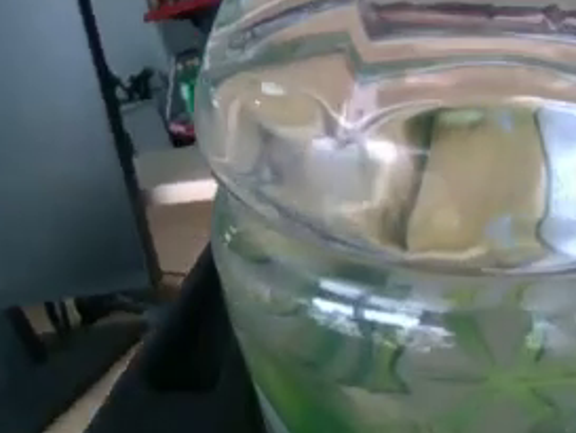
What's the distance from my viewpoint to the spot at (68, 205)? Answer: 67.5 centimetres.
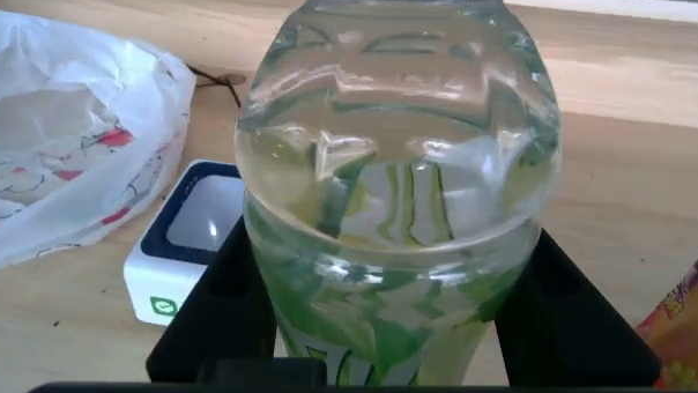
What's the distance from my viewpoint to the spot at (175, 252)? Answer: 24.5 centimetres.
